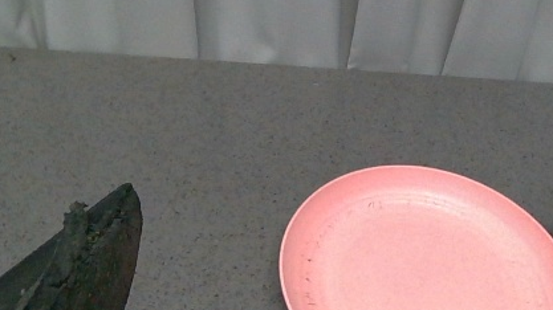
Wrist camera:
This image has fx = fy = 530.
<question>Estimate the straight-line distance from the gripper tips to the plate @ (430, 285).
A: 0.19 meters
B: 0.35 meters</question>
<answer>B</answer>
